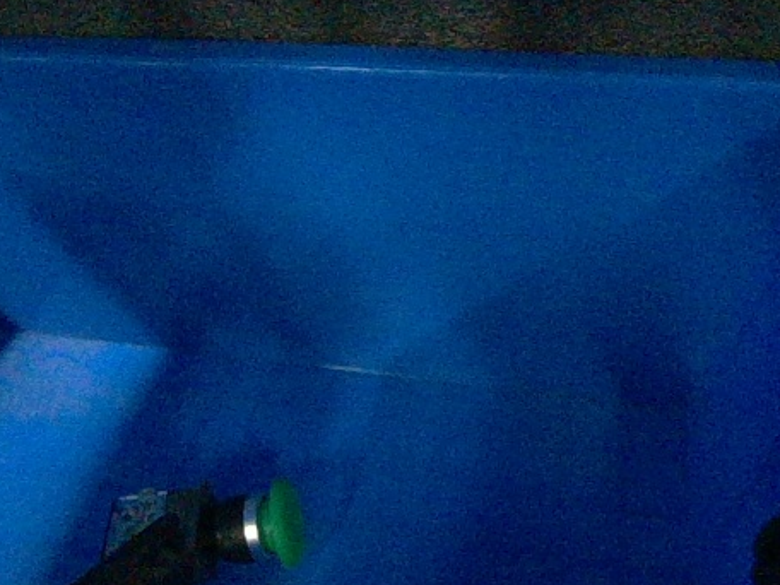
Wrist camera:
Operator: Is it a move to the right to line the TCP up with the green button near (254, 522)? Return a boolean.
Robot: False
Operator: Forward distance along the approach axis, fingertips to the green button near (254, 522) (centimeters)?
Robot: The approach depth from the fingertips to the green button near (254, 522) is about 13.4 centimetres.
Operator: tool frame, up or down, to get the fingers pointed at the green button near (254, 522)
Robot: To aim directly at the green button near (254, 522), the end effector must shift, in its own frame, down.
